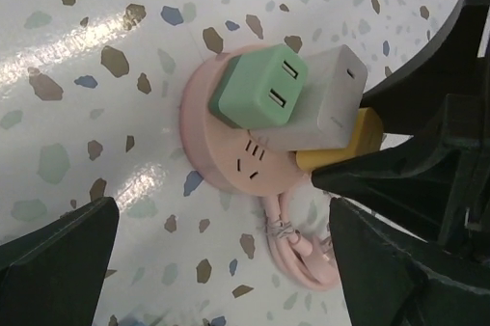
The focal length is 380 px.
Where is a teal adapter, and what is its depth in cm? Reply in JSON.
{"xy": [258, 89], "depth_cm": 18.8}
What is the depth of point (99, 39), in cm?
21.1
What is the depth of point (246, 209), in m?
0.273
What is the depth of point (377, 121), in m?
0.235
